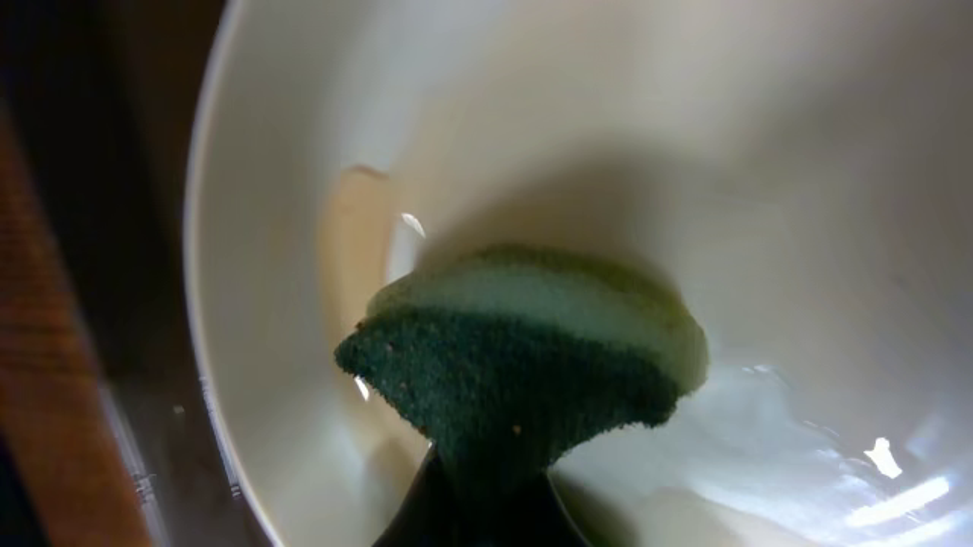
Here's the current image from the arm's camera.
Q1. The green sponge less wide than 2 cm? Format: JSON
A1. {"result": false}

Q2. What depth would a depth sensor at the camera report for the green sponge, in centimeters? Format: JSON
A2. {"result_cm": 7.0}

Q3. Work out how far the white plate near (795, 101) is from the green sponge near (525, 348). Answer in centimeters. Format: JSON
A3. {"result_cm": 5.1}

